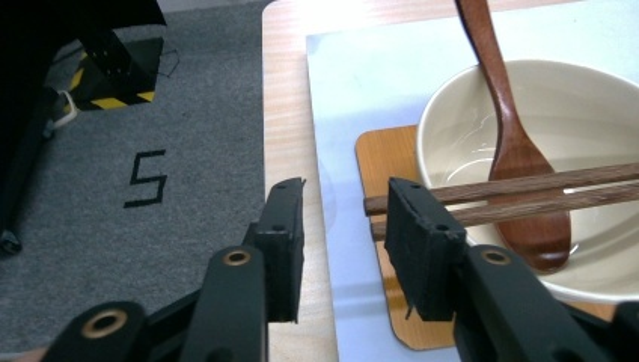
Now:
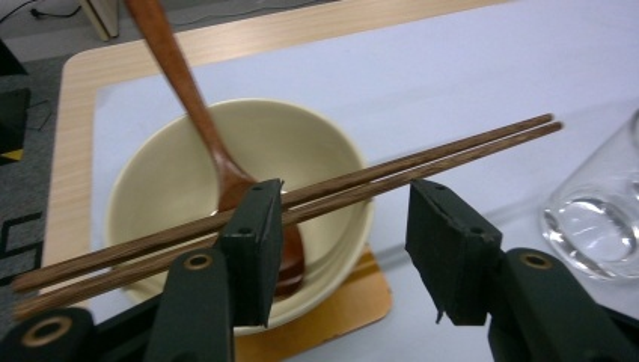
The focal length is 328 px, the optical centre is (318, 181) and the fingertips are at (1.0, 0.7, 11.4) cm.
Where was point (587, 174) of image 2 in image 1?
out of view
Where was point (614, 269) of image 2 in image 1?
out of view
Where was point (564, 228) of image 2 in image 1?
out of view
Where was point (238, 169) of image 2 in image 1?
[522, 132]
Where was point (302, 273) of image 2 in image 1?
[566, 250]
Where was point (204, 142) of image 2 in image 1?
[493, 97]
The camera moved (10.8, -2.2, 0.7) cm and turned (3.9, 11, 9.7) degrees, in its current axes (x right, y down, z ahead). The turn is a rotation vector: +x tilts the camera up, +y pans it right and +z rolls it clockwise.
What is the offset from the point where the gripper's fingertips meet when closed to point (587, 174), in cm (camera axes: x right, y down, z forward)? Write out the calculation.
In image 1: out of view, so can't triangulate
Depth by eye: about 17.9 cm
Right of the camera = (x - centre x) * depth / focal length = (587 - 318) * 17.9 / 328 = 14.7 cm
Down from the camera = (y - centre y) * depth / focal length = (174 - 181) * 17.9 / 328 = -0.4 cm
Offset = (right, down, depth) - fingertips = (14.7, -0.4, 17.9) - (1.0, 0.7, 11.4) = (13.7, -1.1, 6.5) cm
Between the fingers? no
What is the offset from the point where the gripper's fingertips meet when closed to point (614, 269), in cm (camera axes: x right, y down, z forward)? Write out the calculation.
In image 1: out of view, so can't triangulate
Depth by eye: about 18.9 cm
Right of the camera = (x - centre x) * depth / focal length = (614 - 318) * 18.9 / 328 = 17.1 cm
Down from the camera = (y - centre y) * depth / focal length = (269 - 181) * 18.9 / 328 = 5.1 cm
Offset = (right, down, depth) - fingertips = (17.1, 5.1, 18.9) - (1.0, 0.7, 11.4) = (16.1, 4.4, 7.5) cm
Between the fingers? no
